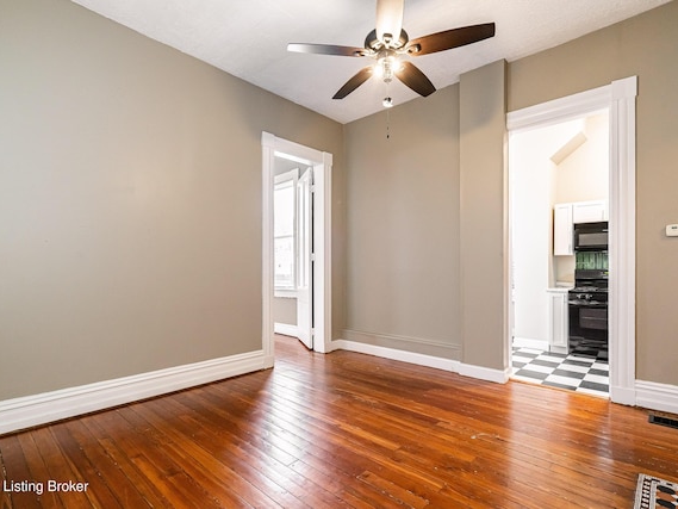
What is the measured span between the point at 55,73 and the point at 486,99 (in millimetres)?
3691

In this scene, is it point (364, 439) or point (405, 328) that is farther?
point (405, 328)

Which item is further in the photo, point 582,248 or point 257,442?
point 582,248

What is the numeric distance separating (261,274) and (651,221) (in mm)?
3489

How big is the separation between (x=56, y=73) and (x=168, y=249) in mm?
1524

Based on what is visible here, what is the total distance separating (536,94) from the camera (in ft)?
10.8

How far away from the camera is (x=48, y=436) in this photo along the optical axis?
2282 mm

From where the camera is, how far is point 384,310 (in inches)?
174

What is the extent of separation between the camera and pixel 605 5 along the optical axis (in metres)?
2.66

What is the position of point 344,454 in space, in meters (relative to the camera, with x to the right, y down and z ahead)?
(0.03, 1.18, 2.05)

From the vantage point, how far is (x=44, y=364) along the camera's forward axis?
2.48 m

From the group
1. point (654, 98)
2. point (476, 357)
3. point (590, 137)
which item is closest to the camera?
point (654, 98)

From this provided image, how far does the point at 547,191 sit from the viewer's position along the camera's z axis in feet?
16.4

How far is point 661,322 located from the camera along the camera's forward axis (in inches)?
106

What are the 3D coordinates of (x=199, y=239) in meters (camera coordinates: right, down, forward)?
(-1.34, -0.15, 3.35)

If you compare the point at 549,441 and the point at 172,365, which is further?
the point at 172,365

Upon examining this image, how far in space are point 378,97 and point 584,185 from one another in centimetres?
350

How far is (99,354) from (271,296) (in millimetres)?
1658

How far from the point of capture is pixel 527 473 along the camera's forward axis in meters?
1.87

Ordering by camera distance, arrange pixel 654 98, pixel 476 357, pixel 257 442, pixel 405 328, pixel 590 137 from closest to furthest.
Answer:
1. pixel 257 442
2. pixel 654 98
3. pixel 476 357
4. pixel 405 328
5. pixel 590 137

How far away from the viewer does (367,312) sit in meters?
4.60

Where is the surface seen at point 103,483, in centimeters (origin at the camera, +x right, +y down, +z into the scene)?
(-121, 117, 178)

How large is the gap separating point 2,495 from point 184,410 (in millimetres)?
1115
